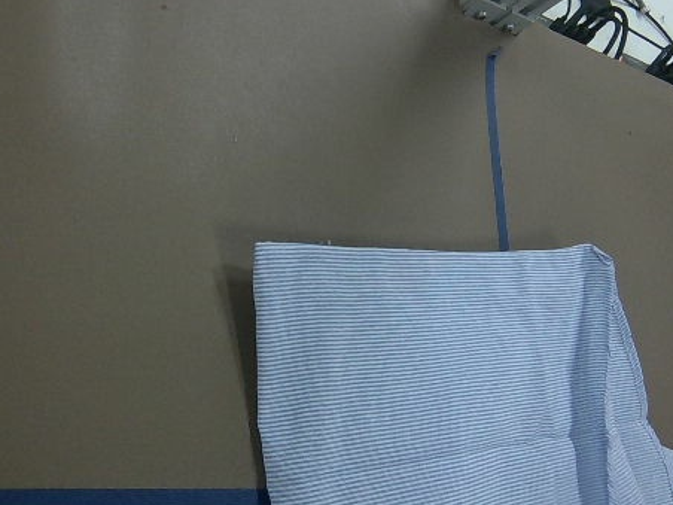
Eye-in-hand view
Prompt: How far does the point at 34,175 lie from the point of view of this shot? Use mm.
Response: 345 mm

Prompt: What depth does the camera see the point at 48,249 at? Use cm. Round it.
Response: 34 cm

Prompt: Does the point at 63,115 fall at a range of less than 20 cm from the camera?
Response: no

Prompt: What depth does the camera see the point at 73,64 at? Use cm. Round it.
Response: 37 cm

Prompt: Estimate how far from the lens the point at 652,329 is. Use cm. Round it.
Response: 61 cm

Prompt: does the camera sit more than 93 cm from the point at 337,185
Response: no

